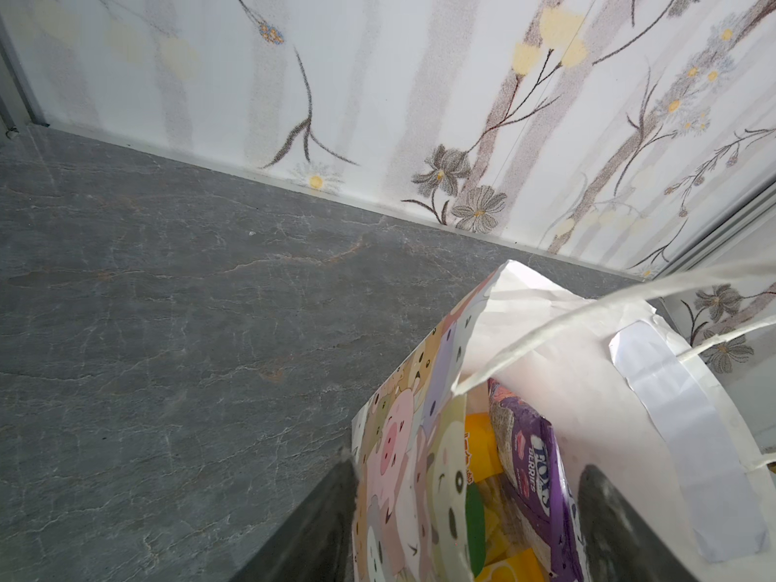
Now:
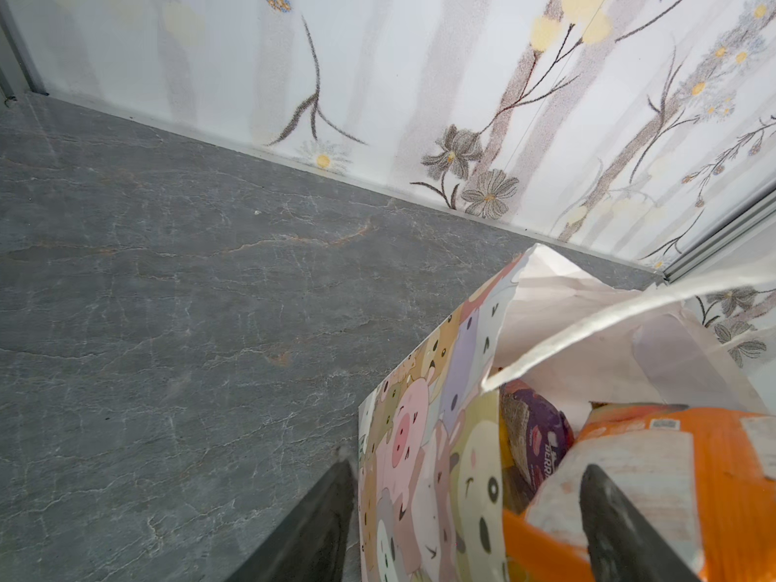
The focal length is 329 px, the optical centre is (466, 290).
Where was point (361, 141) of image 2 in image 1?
[352, 162]
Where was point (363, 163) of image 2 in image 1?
[355, 182]
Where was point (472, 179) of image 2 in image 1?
[462, 195]
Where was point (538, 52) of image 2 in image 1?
[520, 76]
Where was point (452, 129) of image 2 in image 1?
[441, 148]
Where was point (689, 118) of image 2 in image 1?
[667, 133]
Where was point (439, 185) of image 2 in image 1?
[429, 201]
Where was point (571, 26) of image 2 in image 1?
[550, 51]
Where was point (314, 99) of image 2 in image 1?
[306, 124]
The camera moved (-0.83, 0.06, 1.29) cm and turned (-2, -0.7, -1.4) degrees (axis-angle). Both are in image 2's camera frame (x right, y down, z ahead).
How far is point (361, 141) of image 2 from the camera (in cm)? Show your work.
Same point in image 1: (352, 162)
Lens distortion: small, but non-square pixels can throw off triangulation
Depth by eye ≈ 49.7 cm
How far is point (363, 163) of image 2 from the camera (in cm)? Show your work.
Same point in image 1: (355, 182)
Lens distortion: small
Without the rotation = (355, 182) rotated by (2, 0.7, 1.4) degrees = (361, 167)
Shift in y = 167 - 163 = 4 px, too small to triangulate
Depth by eye ≈ 52.2 cm
